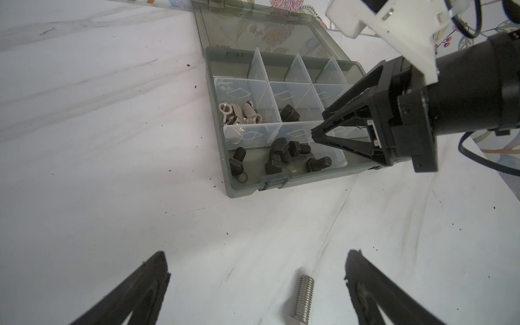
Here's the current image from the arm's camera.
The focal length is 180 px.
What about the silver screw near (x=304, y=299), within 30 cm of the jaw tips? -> Yes.
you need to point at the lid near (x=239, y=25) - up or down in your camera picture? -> Up.
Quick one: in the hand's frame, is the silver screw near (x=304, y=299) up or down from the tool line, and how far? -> Down: 12.5 cm.
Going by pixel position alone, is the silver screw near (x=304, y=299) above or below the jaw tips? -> Below.
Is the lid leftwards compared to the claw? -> Yes.
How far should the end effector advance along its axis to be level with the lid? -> Approx. 39.1 cm.
